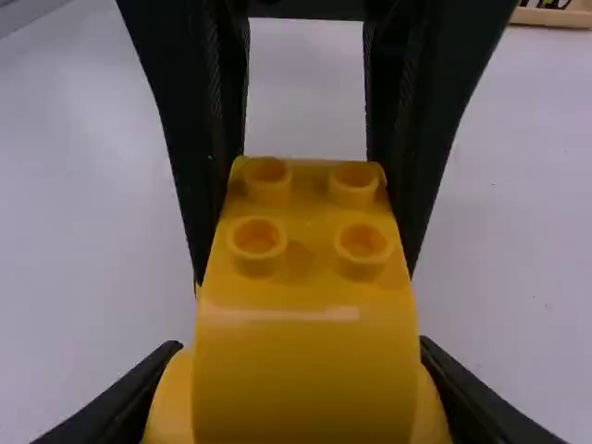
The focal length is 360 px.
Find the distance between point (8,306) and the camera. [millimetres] It's roughly 116 mm from the lens.
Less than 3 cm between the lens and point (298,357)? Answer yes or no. No
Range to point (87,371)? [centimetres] Its depth is about 10.2 cm.
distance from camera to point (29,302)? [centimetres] 11.7 cm.
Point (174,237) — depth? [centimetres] 13.9 cm from the camera.
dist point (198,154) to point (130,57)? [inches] Around 9.7 in.
